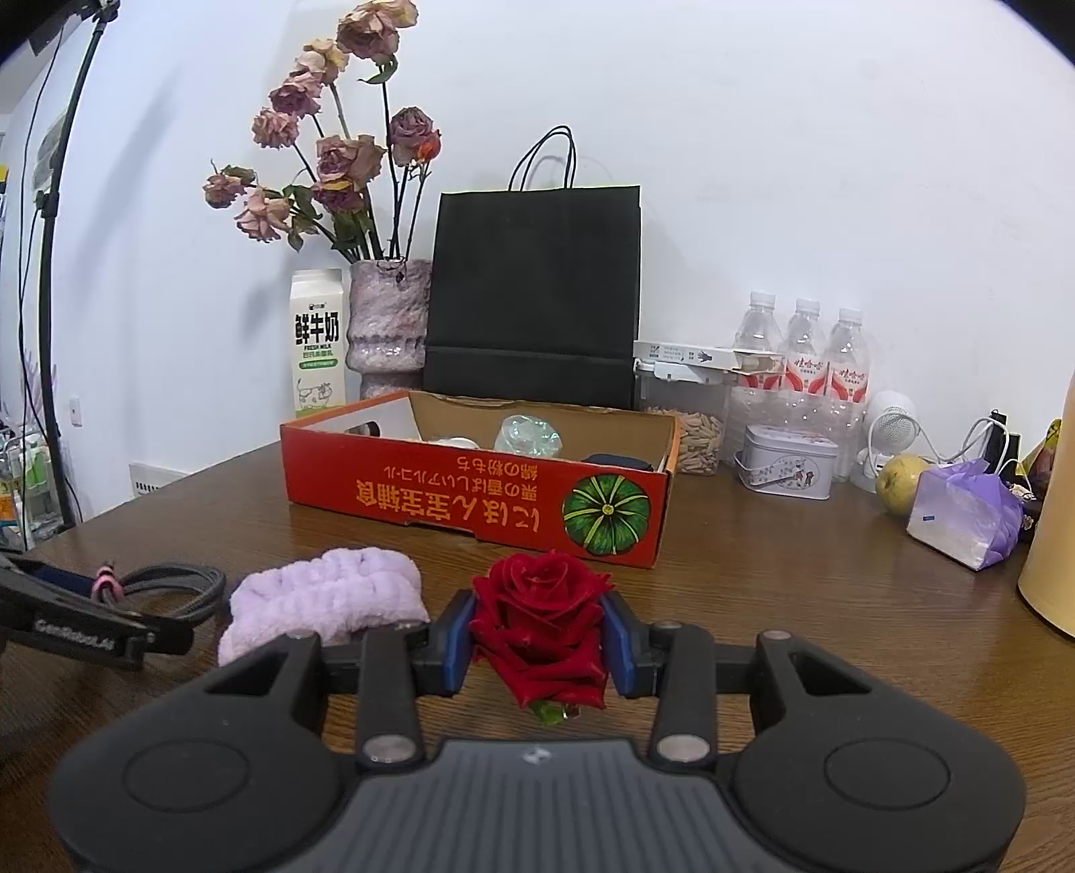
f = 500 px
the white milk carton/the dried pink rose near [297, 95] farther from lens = white milk carton
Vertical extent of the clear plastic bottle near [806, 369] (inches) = 9
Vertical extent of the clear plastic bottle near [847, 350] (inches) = 8
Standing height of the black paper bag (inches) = 12
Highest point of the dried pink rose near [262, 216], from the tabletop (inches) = 13
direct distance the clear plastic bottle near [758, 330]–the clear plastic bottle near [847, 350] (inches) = 5
